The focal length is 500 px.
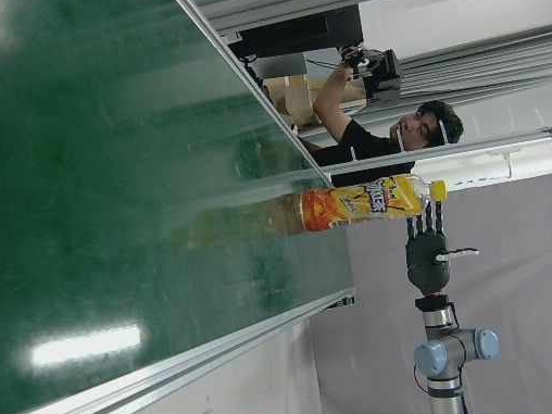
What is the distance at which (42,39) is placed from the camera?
0.679ft

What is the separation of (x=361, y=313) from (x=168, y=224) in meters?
1.480

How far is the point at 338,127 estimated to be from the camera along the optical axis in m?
1.906

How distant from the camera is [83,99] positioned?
0.751 feet

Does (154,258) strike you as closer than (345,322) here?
Yes

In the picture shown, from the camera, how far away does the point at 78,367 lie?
0.197 meters

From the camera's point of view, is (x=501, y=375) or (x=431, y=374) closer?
(x=431, y=374)

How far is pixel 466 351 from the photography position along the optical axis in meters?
1.193

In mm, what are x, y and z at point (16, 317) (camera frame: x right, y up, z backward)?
(-86, -37, -169)

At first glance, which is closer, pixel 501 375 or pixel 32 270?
pixel 32 270

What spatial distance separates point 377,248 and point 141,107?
149.0 cm

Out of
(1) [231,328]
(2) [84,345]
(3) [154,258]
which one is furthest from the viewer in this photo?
(1) [231,328]

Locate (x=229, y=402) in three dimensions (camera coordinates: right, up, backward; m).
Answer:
(-0.083, -0.351, -0.898)

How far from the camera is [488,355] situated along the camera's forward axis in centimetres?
118.8

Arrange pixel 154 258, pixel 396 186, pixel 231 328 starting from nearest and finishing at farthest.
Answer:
pixel 154 258 → pixel 231 328 → pixel 396 186

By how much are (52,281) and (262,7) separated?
54.3 cm

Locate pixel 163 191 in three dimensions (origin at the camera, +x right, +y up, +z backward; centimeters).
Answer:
(-6.6, 0.9, -29.6)

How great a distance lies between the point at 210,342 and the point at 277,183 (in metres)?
0.336

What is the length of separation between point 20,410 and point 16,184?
76 mm

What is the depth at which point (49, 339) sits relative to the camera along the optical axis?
0.603 ft

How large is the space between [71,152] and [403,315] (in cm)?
157.8

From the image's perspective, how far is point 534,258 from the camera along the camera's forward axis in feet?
5.132

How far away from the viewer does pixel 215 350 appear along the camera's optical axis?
1.128 feet
